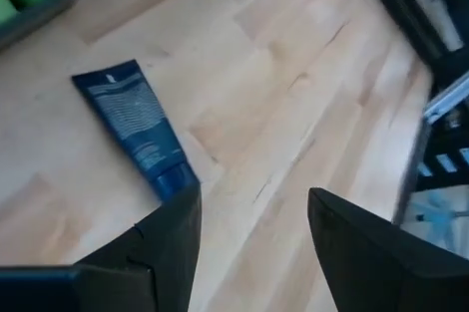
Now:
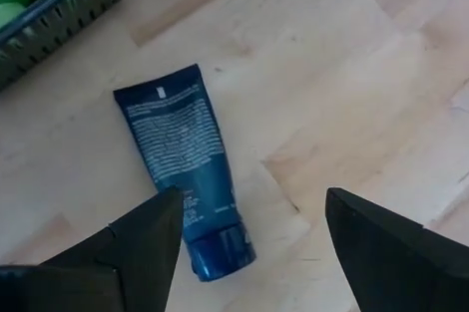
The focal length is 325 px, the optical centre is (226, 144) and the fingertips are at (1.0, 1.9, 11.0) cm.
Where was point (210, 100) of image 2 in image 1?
[149, 84]
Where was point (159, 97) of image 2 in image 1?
[109, 81]
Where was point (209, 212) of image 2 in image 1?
[168, 153]
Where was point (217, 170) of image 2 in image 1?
[166, 128]
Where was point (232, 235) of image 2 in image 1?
[182, 169]
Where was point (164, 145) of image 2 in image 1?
[123, 113]
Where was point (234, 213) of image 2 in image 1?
[182, 155]
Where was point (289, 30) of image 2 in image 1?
[192, 42]
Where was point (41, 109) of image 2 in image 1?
[9, 88]
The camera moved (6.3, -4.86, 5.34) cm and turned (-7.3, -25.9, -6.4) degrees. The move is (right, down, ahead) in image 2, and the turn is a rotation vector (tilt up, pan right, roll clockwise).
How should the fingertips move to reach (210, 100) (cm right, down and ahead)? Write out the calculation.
Match in image 1: (149, 84)
Lens distortion: small
With the camera's turn undone = (149, 84) rotated by (7.3, 25.9, 6.4) degrees = (308, 39)
Shift in x = 308 - 210 = 98 px
Pixels from centre = 308 - 226 = 82 px
Depth = (focal length * move right - pixels from centre * move ahead) / shift = (325 * 6.3 - 82 * 5.34) / 98 = (2047.5 - 437.88) / 98 = 1609.62 / 98 = 16.4 cm
Right of the camera = (x - centre x) * depth / focal length = (210 - 226) * 16.4 / 325 = -0.8 cm
Down from the camera = (y - centre y) * depth / focal length = (100 - 144) * 16.4 / 325 = -2.2 cm
Offset = (right, down, depth) - fingertips = (-0.8, -2.2, 16.4) - (1.0, 1.9, 11.0) = (-1.8, -4.1, 5.4) cm
Between the fingers? no
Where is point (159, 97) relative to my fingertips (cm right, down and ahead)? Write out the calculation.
Match in image 1: (109, 81)
Lens distortion: small
With the camera's turn undone = (109, 81) rotated by (7.3, 25.9, 6.4) degrees = (269, 36)
Shift in x = 269 - 159 = 110 px
Pixels from centre = 269 - 226 = 43 px
Depth = (focal length * move right - pixels from centre * move ahead) / shift = (325 * 6.3 - 43 * 5.34) / 110 = (2047.5 - 229.62) / 110 = 1817.88 / 110 = 16.5 cm
Right of the camera = (x - centre x) * depth / focal length = (159 - 226) * 16.5 / 325 = -3.4 cm
Down from the camera = (y - centre y) * depth / focal length = (97 - 144) * 16.5 / 325 = -2.4 cm
Offset = (right, down, depth) - fingertips = (-3.4, -2.4, 16.5) - (1.0, 1.9, 11.0) = (-4.4, -4.3, 5.5) cm
Between the fingers? no
